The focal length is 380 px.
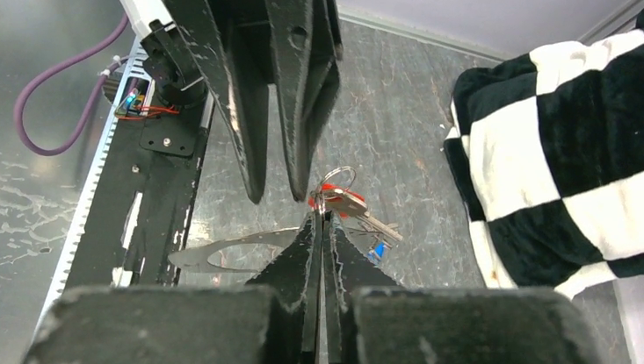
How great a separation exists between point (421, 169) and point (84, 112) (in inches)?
19.35

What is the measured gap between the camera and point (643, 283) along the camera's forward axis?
2.038ft

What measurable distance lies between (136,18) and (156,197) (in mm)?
212

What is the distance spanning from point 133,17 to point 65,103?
0.179 metres

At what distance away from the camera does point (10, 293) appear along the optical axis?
411mm

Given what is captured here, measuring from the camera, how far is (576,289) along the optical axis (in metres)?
0.574

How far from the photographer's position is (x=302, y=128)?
0.187 meters

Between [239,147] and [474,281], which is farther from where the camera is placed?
[474,281]

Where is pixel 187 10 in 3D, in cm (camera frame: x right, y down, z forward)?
(-5.6, -7.2, 15.8)

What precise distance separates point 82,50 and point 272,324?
2.053ft

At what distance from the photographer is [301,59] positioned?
165mm

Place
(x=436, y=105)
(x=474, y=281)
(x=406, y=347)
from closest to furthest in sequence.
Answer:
1. (x=406, y=347)
2. (x=474, y=281)
3. (x=436, y=105)

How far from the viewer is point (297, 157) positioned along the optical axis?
0.185 metres

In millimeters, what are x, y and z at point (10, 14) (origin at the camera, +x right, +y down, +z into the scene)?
(-427, -230, 520)

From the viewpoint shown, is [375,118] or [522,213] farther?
[375,118]

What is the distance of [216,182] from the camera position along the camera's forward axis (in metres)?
0.519

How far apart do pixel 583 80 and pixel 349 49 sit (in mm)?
361

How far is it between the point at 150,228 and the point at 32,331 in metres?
0.154

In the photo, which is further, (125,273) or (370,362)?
(125,273)

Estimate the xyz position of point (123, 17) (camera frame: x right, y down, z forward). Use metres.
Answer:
(-0.291, -0.243, 0.555)

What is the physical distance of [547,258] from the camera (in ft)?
1.739

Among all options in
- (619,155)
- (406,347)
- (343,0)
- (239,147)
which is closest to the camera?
(406,347)

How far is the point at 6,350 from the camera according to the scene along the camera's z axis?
39.4 cm
